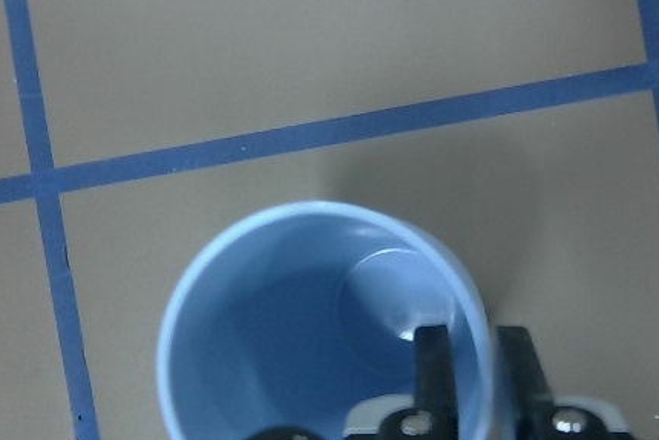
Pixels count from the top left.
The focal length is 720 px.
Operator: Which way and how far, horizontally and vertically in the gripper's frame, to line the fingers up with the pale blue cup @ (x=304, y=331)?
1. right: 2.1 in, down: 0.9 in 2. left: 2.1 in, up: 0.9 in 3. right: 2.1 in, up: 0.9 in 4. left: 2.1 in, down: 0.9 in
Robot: 4
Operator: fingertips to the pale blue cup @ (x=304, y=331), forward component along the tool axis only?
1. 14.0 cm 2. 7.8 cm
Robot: 2
